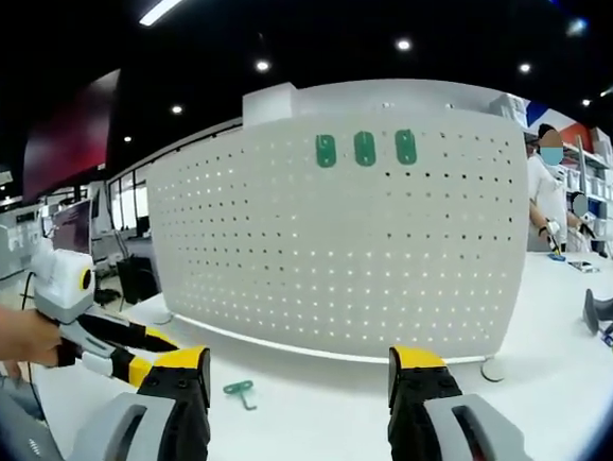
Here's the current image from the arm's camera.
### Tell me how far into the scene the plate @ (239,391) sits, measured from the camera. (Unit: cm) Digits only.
24.4

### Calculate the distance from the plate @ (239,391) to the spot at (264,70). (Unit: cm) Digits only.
345.8

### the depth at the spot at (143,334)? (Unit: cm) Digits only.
19.2

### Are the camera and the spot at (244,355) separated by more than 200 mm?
yes

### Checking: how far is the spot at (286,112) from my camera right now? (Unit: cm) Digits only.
247.8

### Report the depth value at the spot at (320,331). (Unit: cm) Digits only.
32.6

